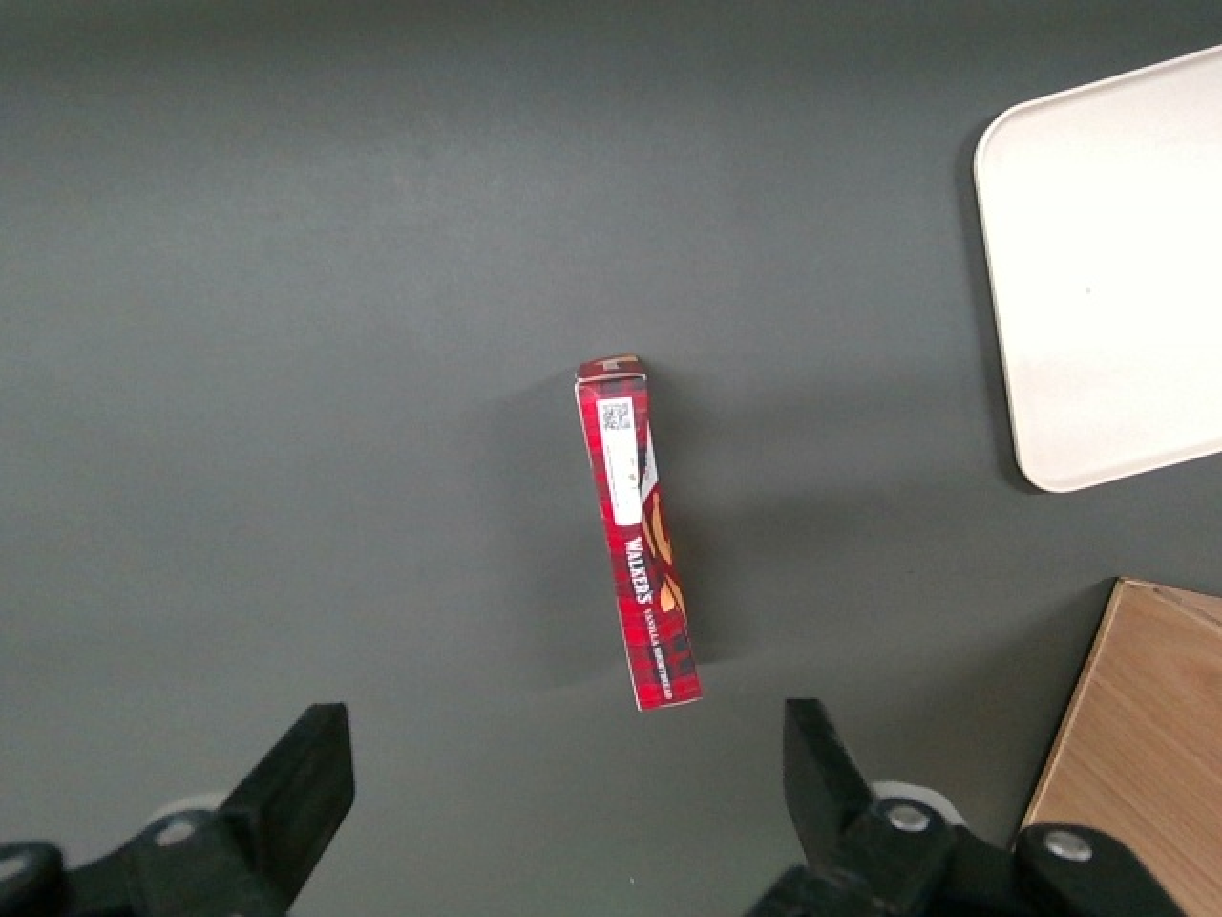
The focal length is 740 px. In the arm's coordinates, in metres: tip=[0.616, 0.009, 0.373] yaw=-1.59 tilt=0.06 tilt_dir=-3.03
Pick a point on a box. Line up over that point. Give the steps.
Box: at (642, 562)
Where the gripper would land: (588, 454)
Offset right in the image: about 0.031 m
Offset up in the image: about -0.063 m
Image right, in the arm's axes = (cos(yaw), sin(yaw)) = (cos(-1.59), sin(-1.59)) = (-0.019, -1.000)
Image up, in the arm's axes = (-sin(yaw), cos(yaw)) = (1.000, -0.019)
Move = offset right * image right + offset up * image up = 0.031 * (-0.019, -1.000) + (-0.063) * (1.000, -0.019) = (-0.064, -0.030) m
Goal = tip + move = (0.616, 0.009) + (-0.064, -0.030) = (0.552, -0.021) m
Length of the move = sqrt((-0.064)^2 + (-0.030)^2) = 0.071 m
Lined up before moving (within 0.02 m)? 0.071 >= 0.02, so no
